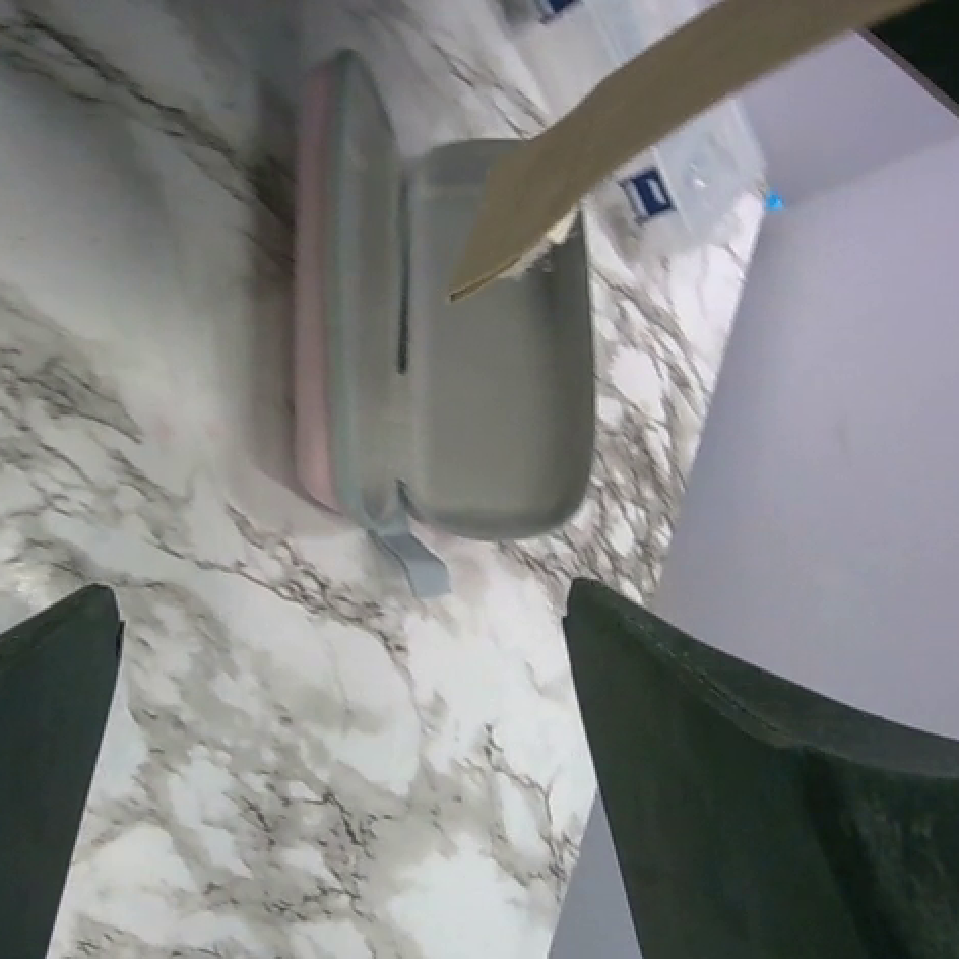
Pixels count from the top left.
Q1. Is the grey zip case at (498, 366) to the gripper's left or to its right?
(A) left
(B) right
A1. B

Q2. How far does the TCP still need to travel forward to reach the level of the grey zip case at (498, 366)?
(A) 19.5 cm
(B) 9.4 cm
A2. A

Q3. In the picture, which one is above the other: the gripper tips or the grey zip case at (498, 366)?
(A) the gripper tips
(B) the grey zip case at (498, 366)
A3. B

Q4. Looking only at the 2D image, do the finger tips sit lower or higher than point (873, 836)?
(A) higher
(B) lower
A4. A

